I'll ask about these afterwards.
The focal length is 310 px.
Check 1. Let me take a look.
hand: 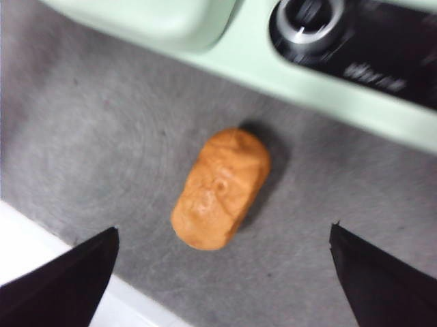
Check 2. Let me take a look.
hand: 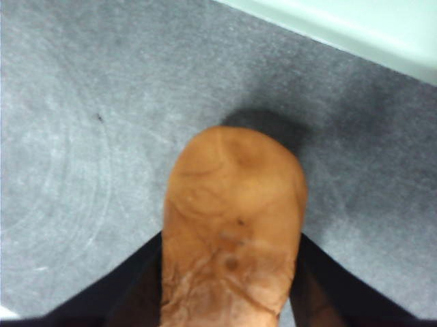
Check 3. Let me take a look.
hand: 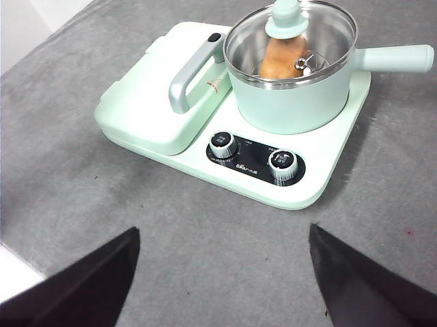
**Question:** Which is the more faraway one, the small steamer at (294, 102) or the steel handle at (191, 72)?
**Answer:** the steel handle

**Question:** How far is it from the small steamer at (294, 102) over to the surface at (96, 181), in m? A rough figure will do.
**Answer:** 0.34 metres

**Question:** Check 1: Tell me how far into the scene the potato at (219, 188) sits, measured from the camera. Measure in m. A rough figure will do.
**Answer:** 0.21 metres

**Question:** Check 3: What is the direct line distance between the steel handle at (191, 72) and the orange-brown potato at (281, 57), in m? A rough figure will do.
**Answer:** 0.12 metres

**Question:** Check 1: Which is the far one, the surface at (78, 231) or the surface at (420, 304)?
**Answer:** the surface at (78, 231)

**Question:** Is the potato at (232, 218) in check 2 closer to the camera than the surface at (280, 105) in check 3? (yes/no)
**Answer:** yes

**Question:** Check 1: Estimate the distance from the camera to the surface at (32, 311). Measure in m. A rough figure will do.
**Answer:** 0.08 metres

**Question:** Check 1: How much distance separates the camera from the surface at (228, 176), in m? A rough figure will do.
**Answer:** 0.21 metres

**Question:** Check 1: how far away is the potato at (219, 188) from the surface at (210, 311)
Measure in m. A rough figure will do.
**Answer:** 0.12 metres

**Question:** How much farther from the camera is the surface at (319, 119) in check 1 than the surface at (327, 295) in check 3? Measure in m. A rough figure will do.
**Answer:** 0.13 metres

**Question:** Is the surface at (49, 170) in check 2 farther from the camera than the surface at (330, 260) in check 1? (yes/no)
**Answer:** no

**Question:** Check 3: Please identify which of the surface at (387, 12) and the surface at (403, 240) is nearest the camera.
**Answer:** the surface at (403, 240)

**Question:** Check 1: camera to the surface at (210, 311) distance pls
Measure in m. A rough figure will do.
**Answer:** 0.26 metres

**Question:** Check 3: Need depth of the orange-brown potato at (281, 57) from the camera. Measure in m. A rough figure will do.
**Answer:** 0.36 metres

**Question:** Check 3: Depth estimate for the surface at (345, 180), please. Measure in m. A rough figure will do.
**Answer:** 0.41 metres

